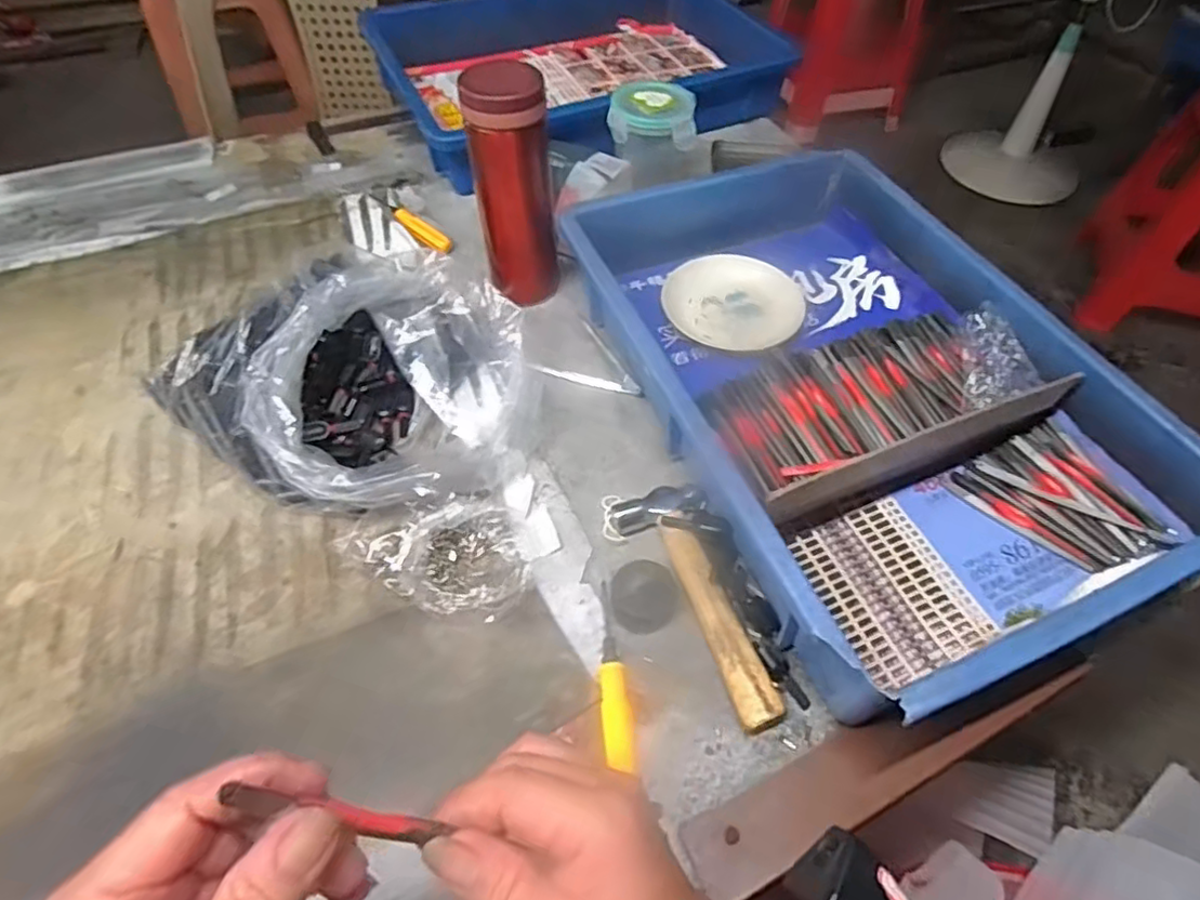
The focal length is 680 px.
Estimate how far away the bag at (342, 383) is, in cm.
48.2
